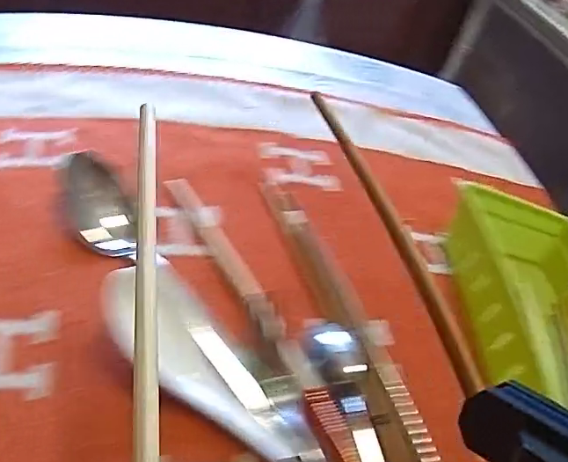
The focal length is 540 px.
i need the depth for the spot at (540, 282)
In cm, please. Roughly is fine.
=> 39cm or so.
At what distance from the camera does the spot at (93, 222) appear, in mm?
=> Somewhere near 264mm.
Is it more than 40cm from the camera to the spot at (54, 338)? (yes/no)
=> No.
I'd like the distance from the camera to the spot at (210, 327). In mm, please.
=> 251mm.
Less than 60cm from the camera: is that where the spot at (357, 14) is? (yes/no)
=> No.
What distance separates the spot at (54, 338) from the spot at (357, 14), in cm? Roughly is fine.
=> roughly 100cm
